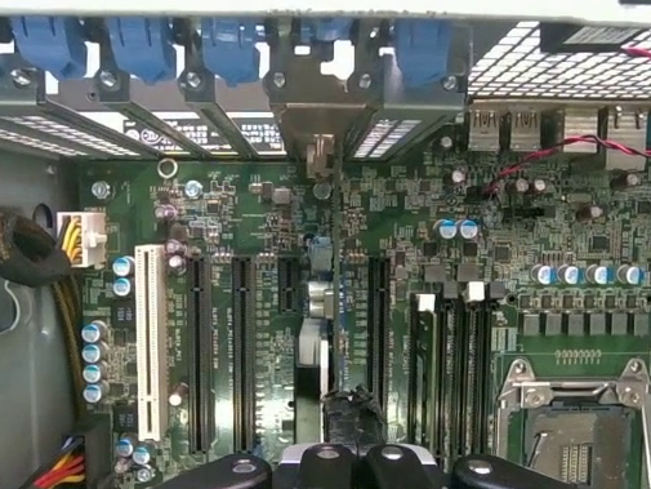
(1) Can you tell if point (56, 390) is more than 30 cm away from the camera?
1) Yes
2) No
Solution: 2
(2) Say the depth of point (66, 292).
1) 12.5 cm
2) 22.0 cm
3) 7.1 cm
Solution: 2
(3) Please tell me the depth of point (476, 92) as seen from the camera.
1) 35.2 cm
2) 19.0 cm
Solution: 2
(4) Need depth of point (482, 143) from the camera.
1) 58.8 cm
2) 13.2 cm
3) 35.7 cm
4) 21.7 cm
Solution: 4
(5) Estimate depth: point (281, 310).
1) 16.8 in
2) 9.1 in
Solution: 2
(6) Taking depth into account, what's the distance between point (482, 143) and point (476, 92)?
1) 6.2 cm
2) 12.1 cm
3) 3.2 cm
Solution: 3
